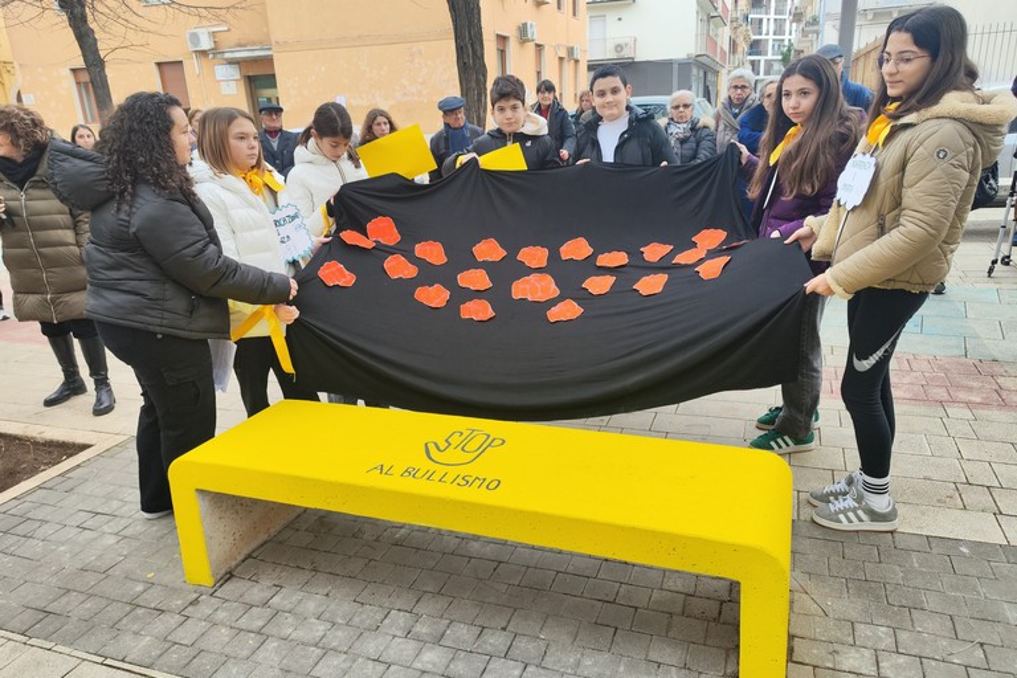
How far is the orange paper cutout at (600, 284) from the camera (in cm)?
312.4
